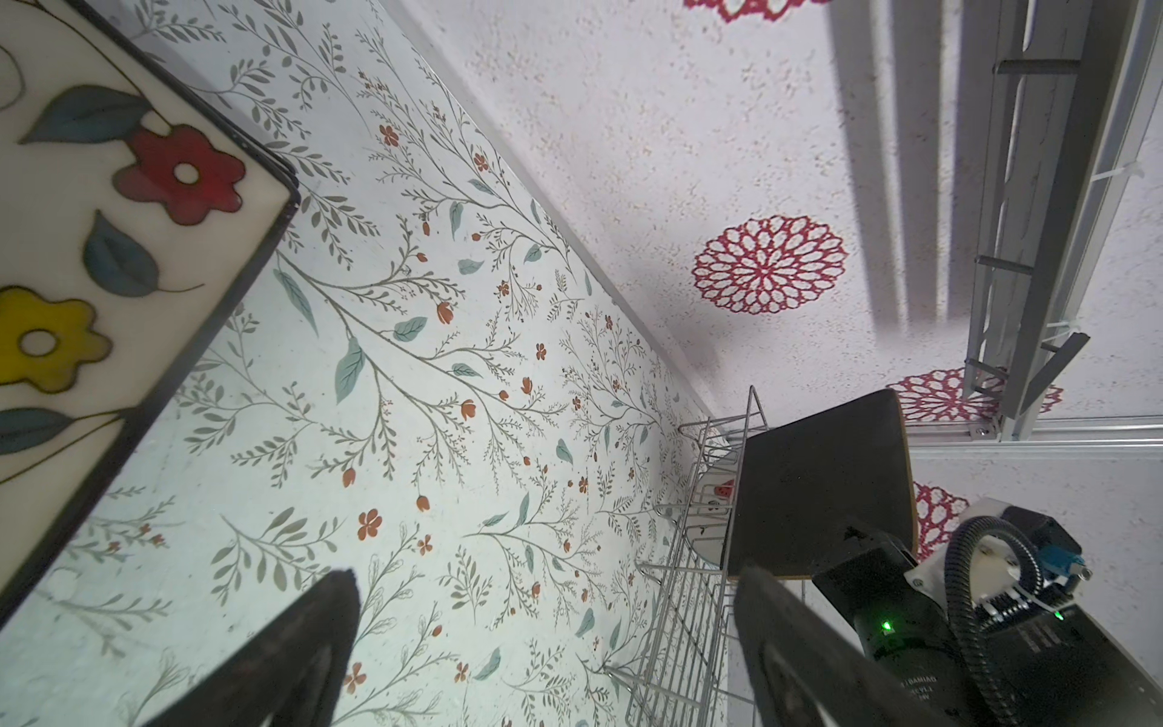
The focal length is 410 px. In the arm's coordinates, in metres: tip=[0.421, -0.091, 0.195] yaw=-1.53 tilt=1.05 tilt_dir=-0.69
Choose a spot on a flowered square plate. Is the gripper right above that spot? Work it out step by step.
Flowered square plate: at (126, 220)
Where the gripper would land: (262, 525)
Offset right in the picture ≈ -0.074 m
Offset up in the picture ≈ 0.117 m
Picture right, in the arm's axes = (cos(yaw), sin(yaw)) = (cos(-1.53), sin(-1.53)) = (0.041, -0.999)
Picture up, in the arm's axes = (-sin(yaw), cos(yaw)) = (0.999, 0.041)
Move = offset right × picture right + offset up × picture up = -0.074 × (0.041, -0.999) + 0.117 × (0.999, 0.041) = (0.114, 0.079) m
Target = tip + move = (0.421, -0.091) + (0.114, 0.079) = (0.535, -0.012) m
Distance to move = √(0.114² + 0.079²) = 0.139 m
Lined up (within 0.02 m)? 0.139 ≥ 0.02, so no
